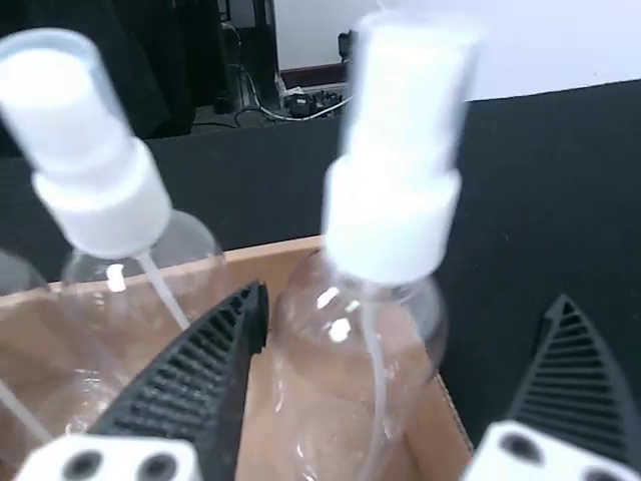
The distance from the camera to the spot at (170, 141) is 292 mm.
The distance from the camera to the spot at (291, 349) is 128 mm.
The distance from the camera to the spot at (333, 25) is 1558 mm.
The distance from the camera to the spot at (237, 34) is 1641 mm.
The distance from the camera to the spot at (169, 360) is 97 mm.
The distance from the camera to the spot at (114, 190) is 89 mm.
